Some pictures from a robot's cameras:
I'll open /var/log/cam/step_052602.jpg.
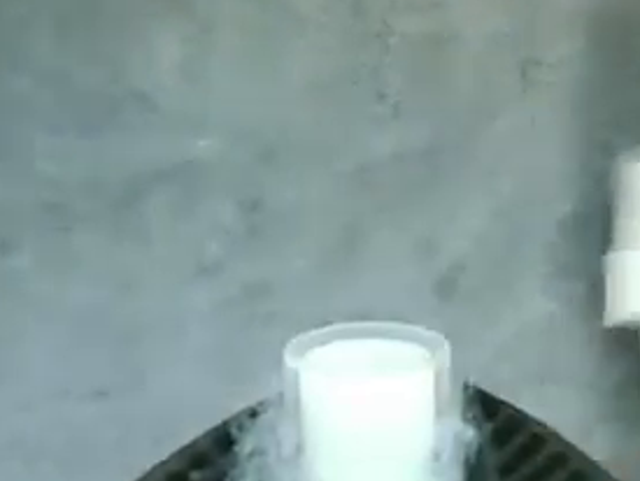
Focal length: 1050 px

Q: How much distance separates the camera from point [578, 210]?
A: About 24.8cm.
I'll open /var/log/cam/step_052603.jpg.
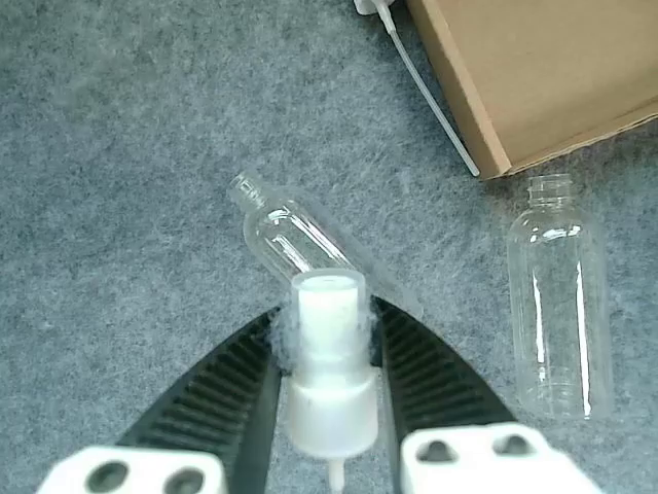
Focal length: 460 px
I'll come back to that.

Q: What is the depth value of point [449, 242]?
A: Point [449, 242] sits about 24.5cm away.
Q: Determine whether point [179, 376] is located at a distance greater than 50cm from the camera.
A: Nope
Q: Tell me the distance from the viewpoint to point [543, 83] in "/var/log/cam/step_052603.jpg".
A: That's 22.8cm.
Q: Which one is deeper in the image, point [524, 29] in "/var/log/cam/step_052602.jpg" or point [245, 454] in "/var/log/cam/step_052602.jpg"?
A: Looks like point [524, 29] in "/var/log/cam/step_052602.jpg".
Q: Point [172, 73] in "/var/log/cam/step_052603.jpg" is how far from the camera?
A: It's about 24.7cm away.
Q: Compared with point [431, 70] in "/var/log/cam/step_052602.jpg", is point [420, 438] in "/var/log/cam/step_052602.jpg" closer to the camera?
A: Yep
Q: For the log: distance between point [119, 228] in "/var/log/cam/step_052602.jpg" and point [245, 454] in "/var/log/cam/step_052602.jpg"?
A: Best guess: 13.8cm.
